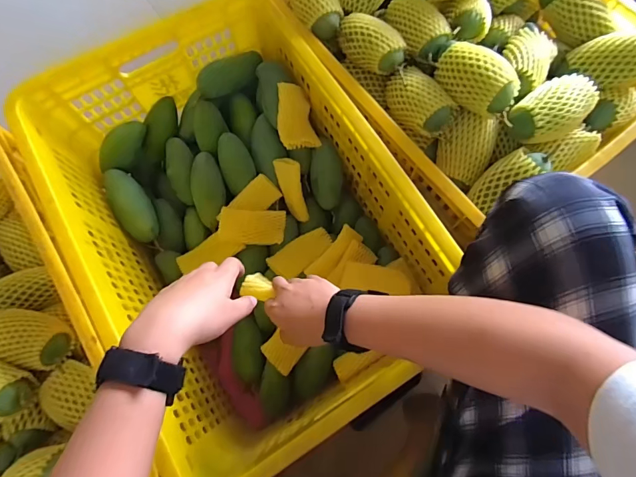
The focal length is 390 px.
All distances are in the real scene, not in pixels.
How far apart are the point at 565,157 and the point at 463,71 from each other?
18.8 cm

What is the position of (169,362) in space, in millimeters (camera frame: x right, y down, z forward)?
(-109, 90, 296)

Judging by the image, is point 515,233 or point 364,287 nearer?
point 515,233

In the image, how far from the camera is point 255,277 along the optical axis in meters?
0.532

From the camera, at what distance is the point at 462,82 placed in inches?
19.46

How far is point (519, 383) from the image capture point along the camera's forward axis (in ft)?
0.881

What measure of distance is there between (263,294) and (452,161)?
31.7cm

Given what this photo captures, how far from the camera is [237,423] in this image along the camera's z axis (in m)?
0.649

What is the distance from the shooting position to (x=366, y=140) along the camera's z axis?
51.8cm

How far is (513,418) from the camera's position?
34.3 cm

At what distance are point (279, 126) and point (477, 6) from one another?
0.341 metres

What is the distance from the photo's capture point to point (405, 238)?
1.931ft

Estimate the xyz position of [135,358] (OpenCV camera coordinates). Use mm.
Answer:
(-128, 84, 285)

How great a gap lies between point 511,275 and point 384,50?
1.179ft

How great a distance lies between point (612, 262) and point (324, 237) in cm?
42.3

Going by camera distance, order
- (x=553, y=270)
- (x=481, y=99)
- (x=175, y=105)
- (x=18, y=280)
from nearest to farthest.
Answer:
(x=553, y=270) → (x=481, y=99) → (x=18, y=280) → (x=175, y=105)

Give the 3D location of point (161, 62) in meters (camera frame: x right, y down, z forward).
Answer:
(-0.248, -0.280, 0.612)

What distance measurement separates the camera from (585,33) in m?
0.553

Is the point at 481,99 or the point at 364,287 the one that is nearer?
the point at 481,99

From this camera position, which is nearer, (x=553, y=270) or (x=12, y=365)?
(x=553, y=270)

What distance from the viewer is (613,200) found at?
31.3cm

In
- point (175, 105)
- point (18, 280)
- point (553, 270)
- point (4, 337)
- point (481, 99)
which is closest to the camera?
point (553, 270)

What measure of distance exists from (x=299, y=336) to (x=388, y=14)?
1.620 feet
